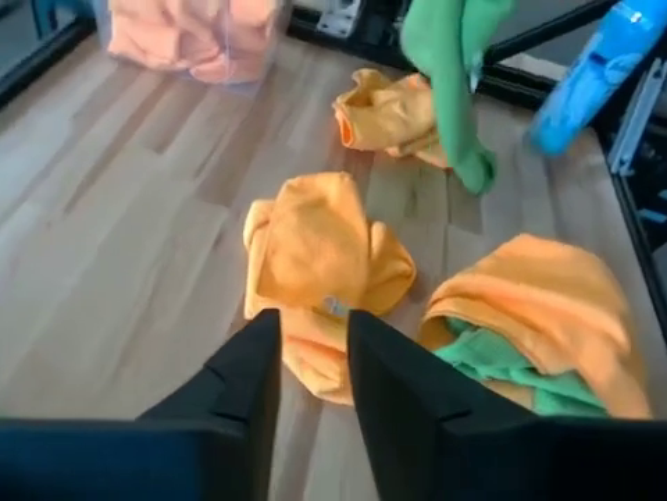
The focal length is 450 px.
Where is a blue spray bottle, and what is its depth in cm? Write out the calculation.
Position in the image: (634, 22)
Endpoints: (583, 52), (620, 84)
Size in the image = √((620 - 583)² + (84 - 52)²) = 49 px
Real size ≈ 5.6 cm
Distance from the camera = focal length × real size / size in the image = 450 × 5.6 / 49 = 51.4 cm
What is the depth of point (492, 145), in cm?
60.1
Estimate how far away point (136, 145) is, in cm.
48.9
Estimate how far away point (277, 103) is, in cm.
58.0
